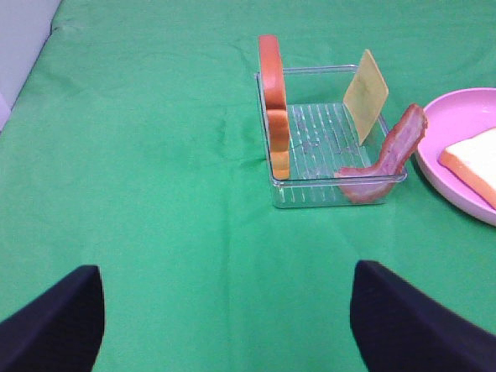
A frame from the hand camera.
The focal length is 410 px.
How far ahead along the tool axis is the bread slice near (471, 159) from the TCP (inches)? About 12.6 in
How far must the arm move sideways so the gripper is aligned with the bread slice near (471, 159) (inches)? 10.4 in to the right
